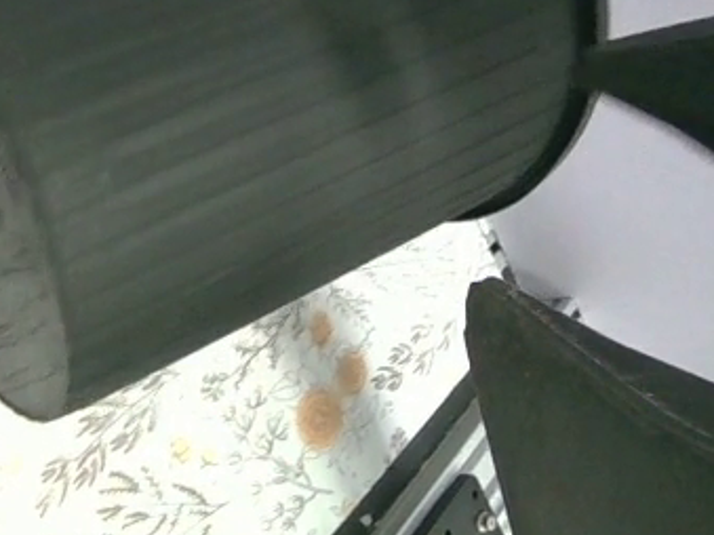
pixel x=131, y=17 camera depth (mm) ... 235
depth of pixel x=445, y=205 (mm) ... 346
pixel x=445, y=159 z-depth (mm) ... 325
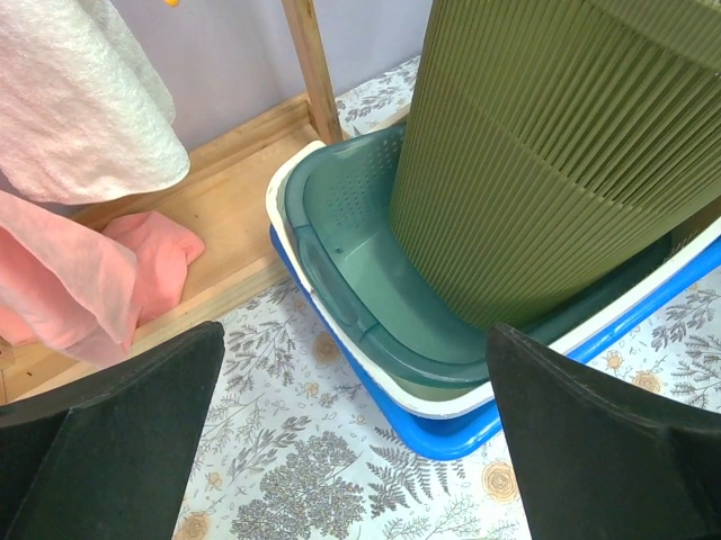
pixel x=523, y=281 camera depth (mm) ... 333
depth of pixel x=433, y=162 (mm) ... 345
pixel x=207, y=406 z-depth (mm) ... 137
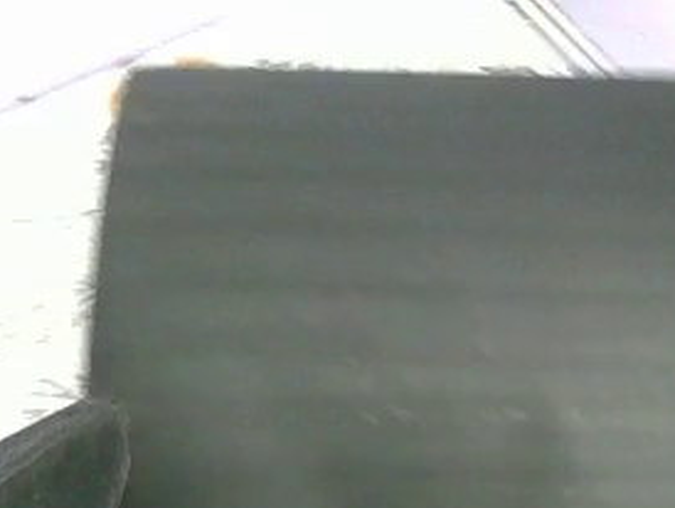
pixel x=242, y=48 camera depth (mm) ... 633
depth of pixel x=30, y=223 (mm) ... 556
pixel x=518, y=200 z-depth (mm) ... 218
